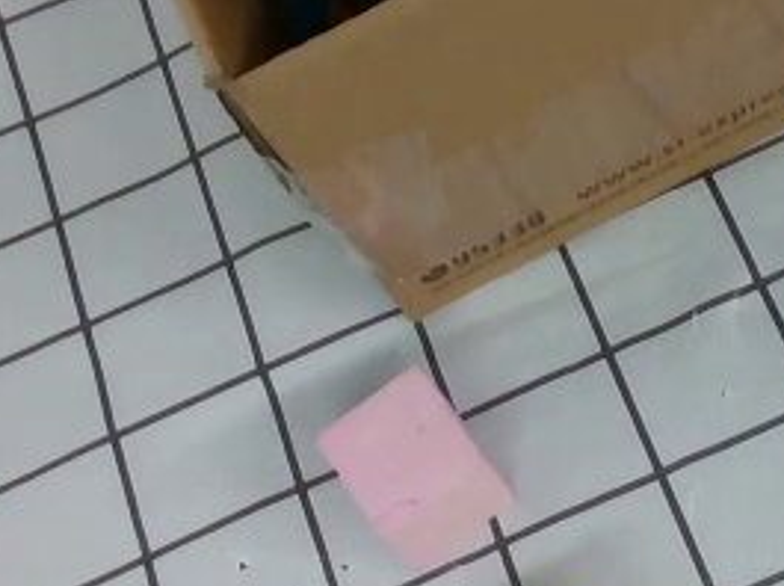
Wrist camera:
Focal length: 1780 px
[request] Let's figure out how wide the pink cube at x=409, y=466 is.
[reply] 3.3 centimeters
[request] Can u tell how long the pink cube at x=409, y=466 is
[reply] 5.0 centimeters
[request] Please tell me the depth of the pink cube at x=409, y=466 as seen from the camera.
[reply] 47.4 centimeters
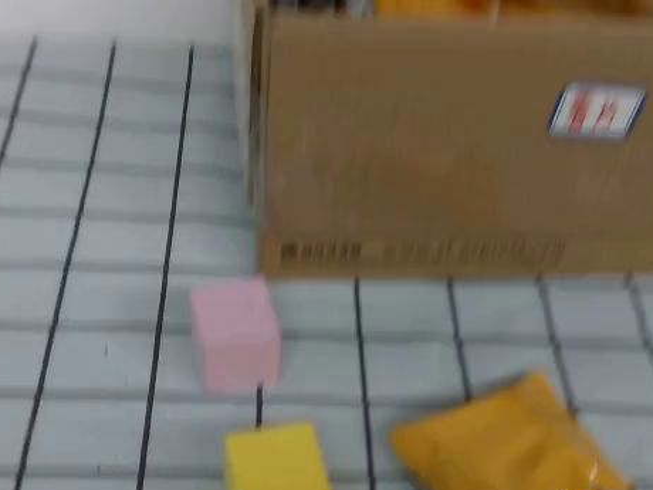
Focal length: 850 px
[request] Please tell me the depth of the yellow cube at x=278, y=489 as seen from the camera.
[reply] 31.8 centimeters
